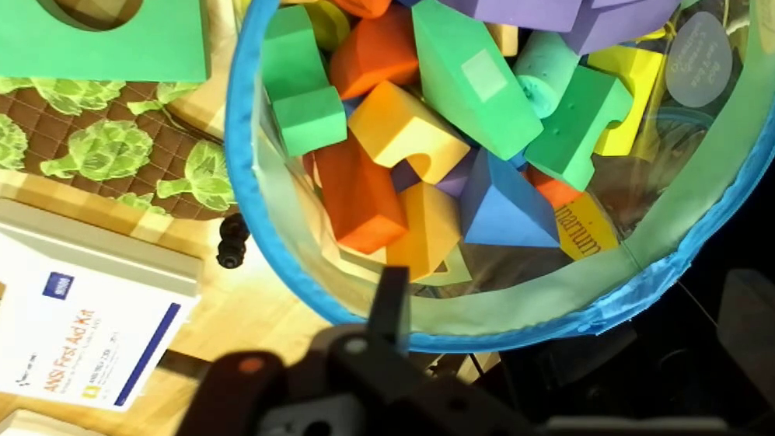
* **the small green block at <471, 86> max extent:** 0.11 metres
* **range to the small green block at <471, 86>:** 0.35 metres
